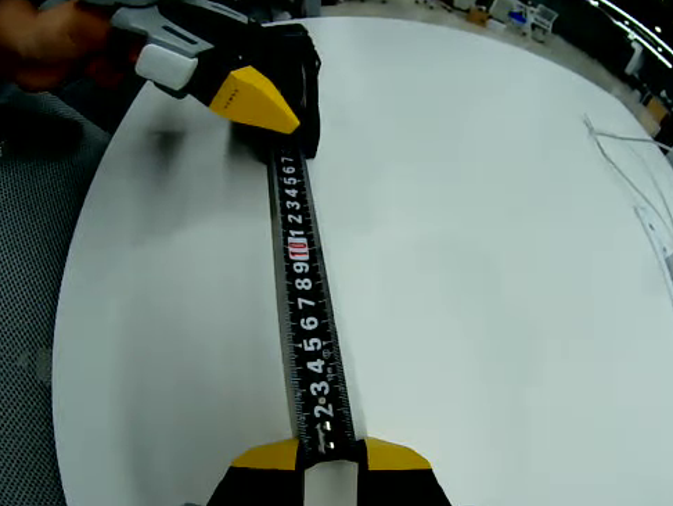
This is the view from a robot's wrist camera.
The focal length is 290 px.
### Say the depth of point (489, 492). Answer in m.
0.097 m

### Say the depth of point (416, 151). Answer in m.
0.191 m

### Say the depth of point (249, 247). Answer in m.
0.156 m

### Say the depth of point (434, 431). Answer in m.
0.114 m

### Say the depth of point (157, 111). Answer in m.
0.229 m

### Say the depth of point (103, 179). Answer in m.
0.190 m

